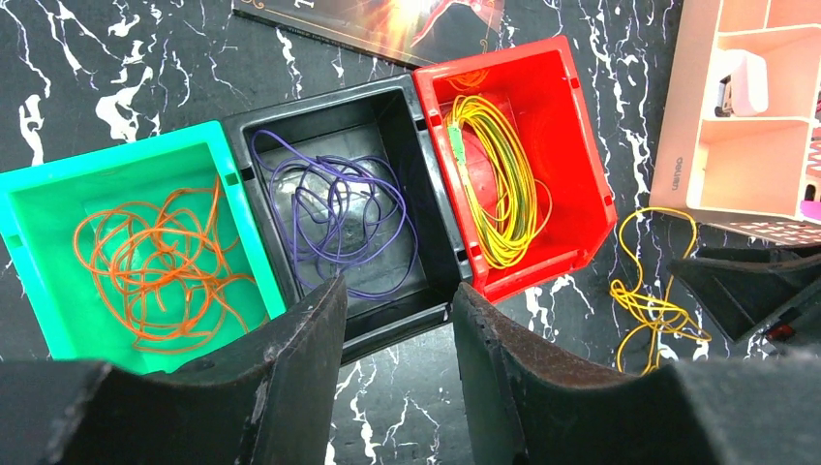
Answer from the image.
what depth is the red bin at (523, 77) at About 33 centimeters.
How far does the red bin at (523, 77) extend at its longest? Around 18 centimeters long.
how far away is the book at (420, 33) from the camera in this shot I'd estimate 34 centimeters.
